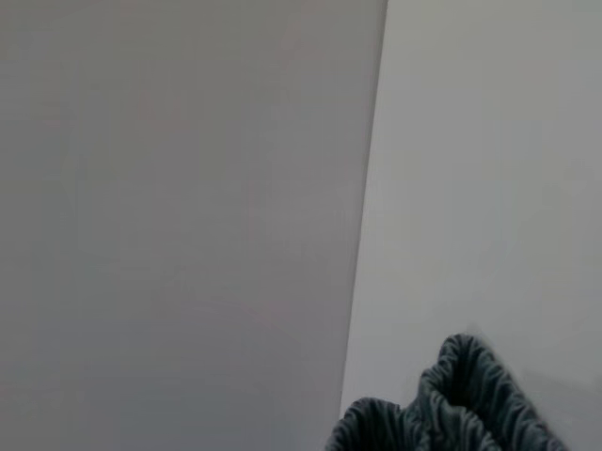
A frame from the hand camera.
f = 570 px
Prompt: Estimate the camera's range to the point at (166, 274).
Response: roughly 34.1cm

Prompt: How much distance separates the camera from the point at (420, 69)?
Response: roughly 30.1cm

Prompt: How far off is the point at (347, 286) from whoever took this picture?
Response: roughly 38.0cm

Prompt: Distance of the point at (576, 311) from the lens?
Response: roughly 19.0cm

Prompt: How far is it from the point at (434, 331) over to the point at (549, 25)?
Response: roughly 14.6cm

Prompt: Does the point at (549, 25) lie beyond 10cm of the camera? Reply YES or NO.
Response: YES

